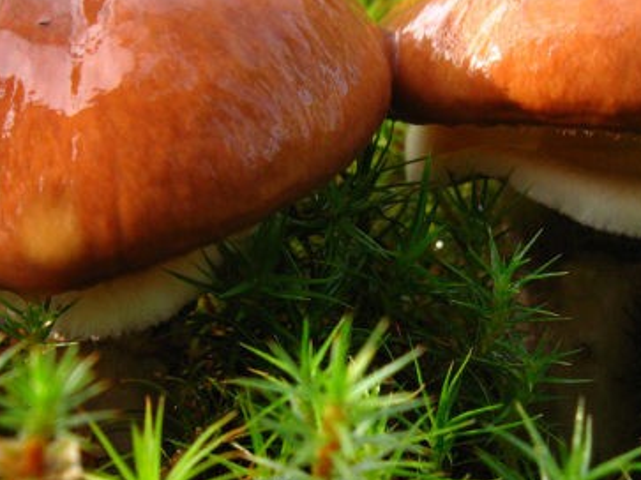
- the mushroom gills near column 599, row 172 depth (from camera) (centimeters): 16
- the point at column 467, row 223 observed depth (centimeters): 17
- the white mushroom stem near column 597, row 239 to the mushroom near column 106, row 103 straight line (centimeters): 7
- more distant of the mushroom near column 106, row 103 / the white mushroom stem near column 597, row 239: white mushroom stem
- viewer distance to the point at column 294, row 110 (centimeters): 14
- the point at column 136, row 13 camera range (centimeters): 14
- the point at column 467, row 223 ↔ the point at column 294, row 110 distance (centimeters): 4
